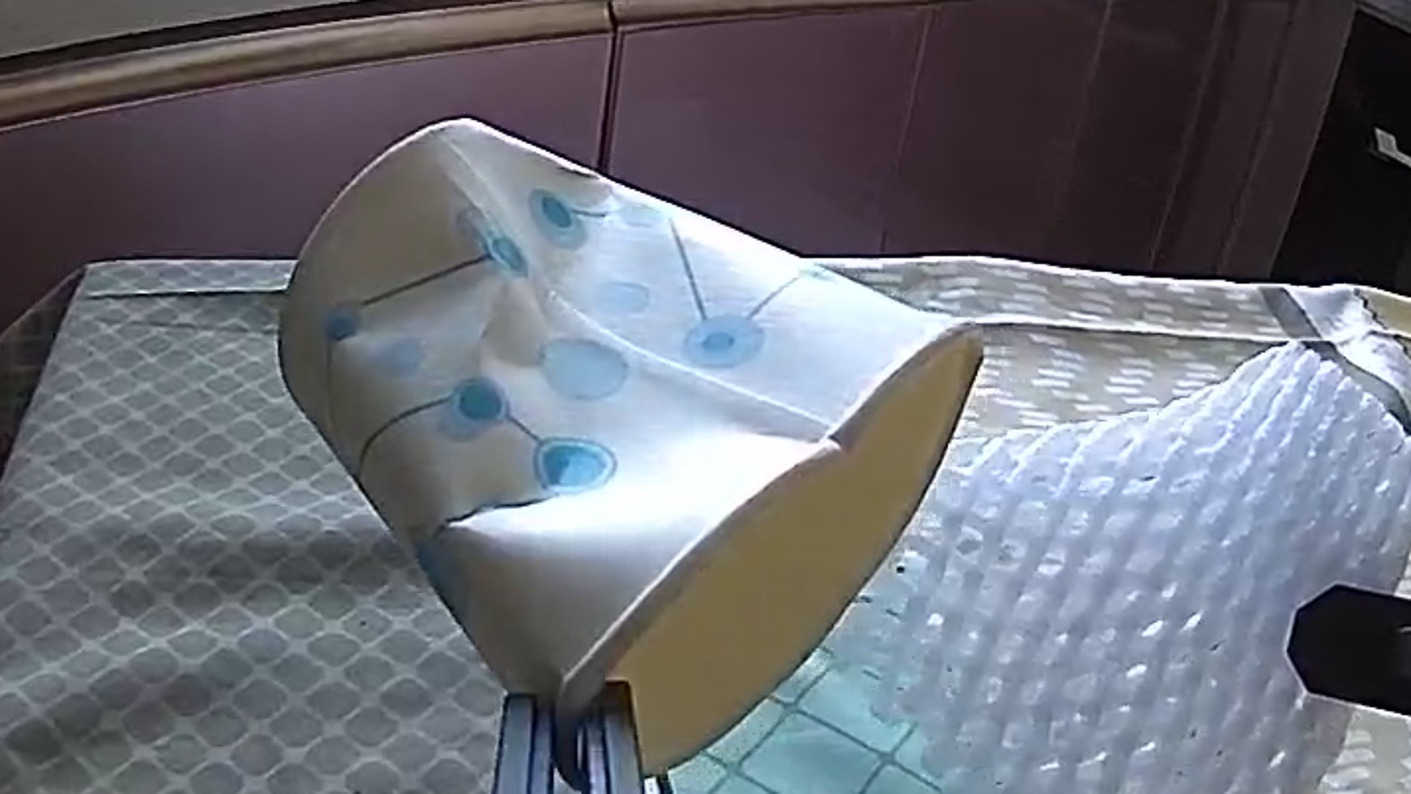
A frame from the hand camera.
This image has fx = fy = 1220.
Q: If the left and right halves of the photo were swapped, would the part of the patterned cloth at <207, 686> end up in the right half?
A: yes
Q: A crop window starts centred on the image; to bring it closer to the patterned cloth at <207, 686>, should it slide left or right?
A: left
